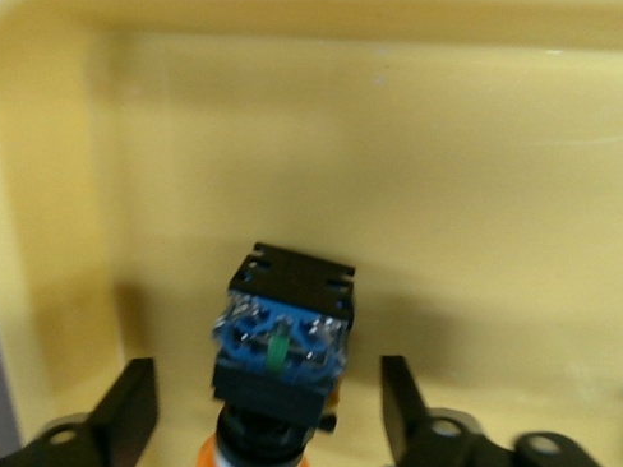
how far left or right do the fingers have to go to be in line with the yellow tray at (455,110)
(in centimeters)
right: 5.1 cm
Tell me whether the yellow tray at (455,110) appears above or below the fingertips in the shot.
above
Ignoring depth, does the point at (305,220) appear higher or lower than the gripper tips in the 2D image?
higher
